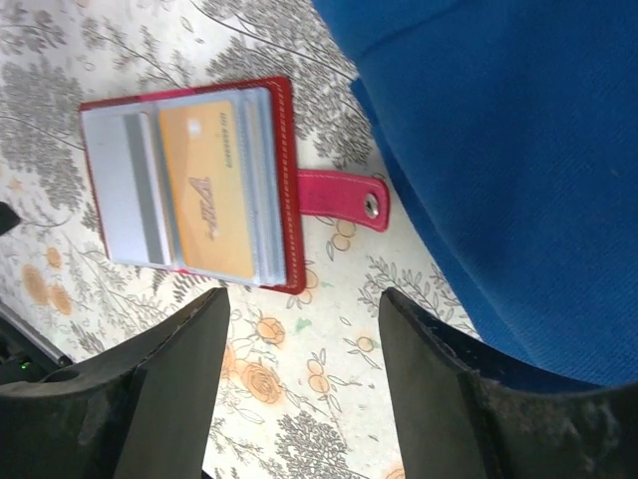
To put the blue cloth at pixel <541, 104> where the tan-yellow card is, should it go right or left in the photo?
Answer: left
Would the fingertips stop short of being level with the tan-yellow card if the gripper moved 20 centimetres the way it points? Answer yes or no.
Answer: no
